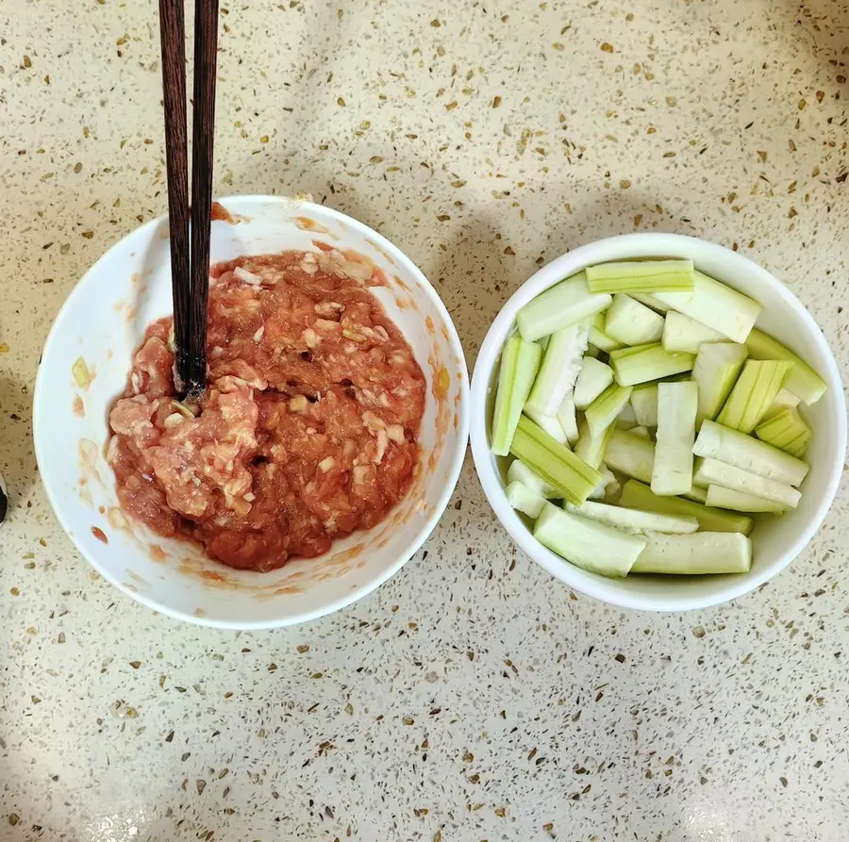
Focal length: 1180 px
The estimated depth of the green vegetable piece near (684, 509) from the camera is 50.0 cm.
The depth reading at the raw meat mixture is 49.4 cm.
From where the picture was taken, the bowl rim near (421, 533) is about 46.7 cm away.
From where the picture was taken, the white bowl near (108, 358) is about 48.8 cm away.
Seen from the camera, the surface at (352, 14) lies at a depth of 53.4 cm.
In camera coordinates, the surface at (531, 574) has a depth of 52.9 cm.
